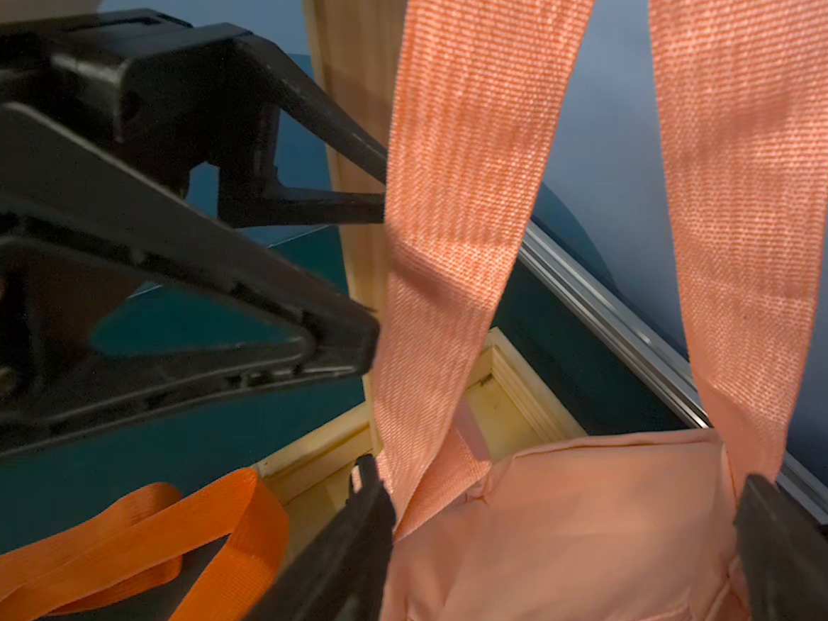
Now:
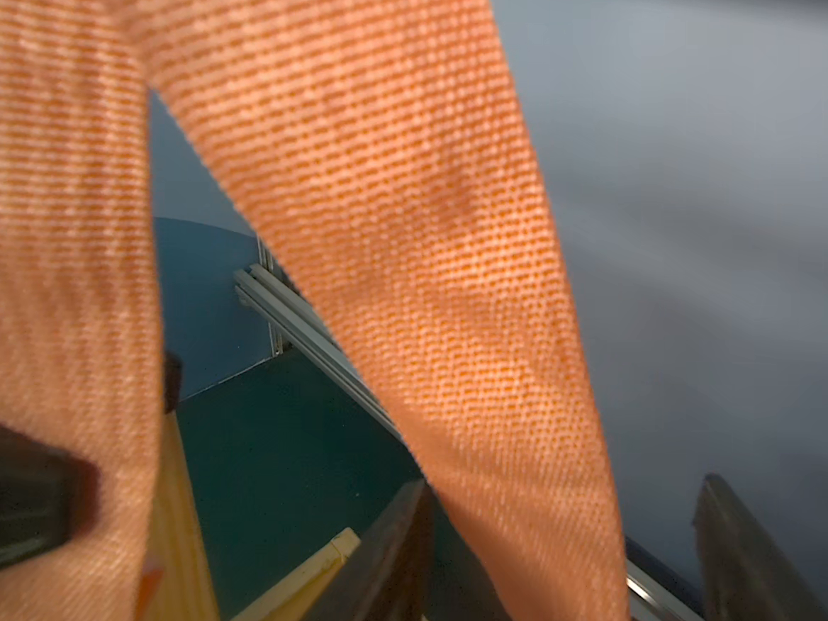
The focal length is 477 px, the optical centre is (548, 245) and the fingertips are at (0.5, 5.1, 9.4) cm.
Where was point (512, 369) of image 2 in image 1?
[772, 217]
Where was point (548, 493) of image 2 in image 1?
[768, 298]
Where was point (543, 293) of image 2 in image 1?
[813, 174]
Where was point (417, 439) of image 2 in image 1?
[686, 253]
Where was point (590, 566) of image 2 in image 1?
[780, 348]
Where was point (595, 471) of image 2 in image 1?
[809, 288]
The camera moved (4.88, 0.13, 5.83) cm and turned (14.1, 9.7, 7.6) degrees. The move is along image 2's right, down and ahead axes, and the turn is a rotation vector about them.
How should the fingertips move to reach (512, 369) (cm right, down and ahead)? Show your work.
In image 1: (772, 217)
Lens distortion: small
Without the rotation = (772, 217) rotated by (-14.1, -9.7, -7.6) degrees = (684, 311)
Shift in x = 684 - 512 = 172 px
Pixels from centre = 684 - 548 = 136 px
Depth = (focal length * move right - pixels from centre * move ahead) / shift = (477 * 4.88 - 136 * 5.83) / 172 = (2327.76 - 792.88) / 172 = 1534.88 / 172 = 8.9 cm
Right of the camera = (x - centre x) * depth / focal length = (512 - 548) * 8.9 / 477 = -0.7 cm
Down from the camera = (y - centre y) * depth / focal length = (369 - 245) * 8.9 / 477 = 2.3 cm
From the fingertips = (right, down, depth) - fingertips = (-0.7, 2.3, 8.9) - (0.5, 5.1, 9.4) = (-1.2, -2.8, -0.5) cm
Would the fingertips close on that exact spot? no
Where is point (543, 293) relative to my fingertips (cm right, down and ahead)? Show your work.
In image 1: (813, 174)
Lens distortion: small
Without the rotation = (813, 174) rotated by (-14.1, -9.7, -7.6) degrees = (710, 266)
Shift in x = 710 - 543 = 167 px
Pixels from centre = 710 - 548 = 162 px
Depth = (focal length * move right - pixels from centre * move ahead) / shift = (477 * 4.88 - 162 * 5.83) / 167 = (2327.76 - 944.46) / 167 = 1383.3 / 167 = 8.3 cm
Right of the camera = (x - centre x) * depth / focal length = (543 - 548) * 8.3 / 477 = -0.1 cm
Down from the camera = (y - centre y) * depth / focal length = (293 - 245) * 8.3 / 477 = 0.8 cm
From the fingertips = (right, down, depth) - fingertips = (-0.1, 0.8, 8.3) - (0.5, 5.1, 9.4) = (-0.6, -4.3, -1.1) cm
Would the fingertips close on that exact spot? no
